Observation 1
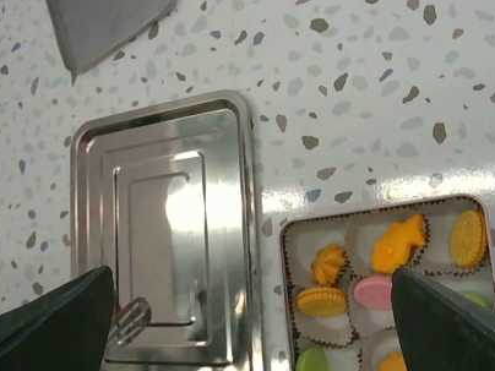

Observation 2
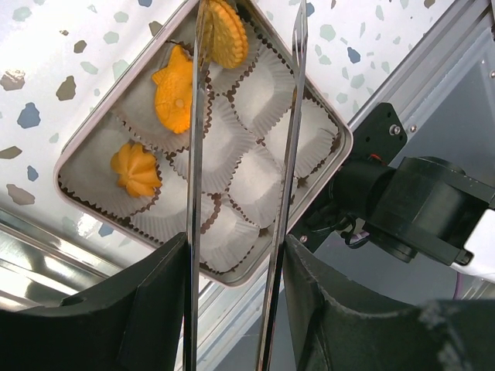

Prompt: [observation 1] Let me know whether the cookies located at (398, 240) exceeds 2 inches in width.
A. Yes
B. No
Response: B. No

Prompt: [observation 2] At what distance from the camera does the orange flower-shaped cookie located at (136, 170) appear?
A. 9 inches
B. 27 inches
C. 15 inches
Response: A. 9 inches

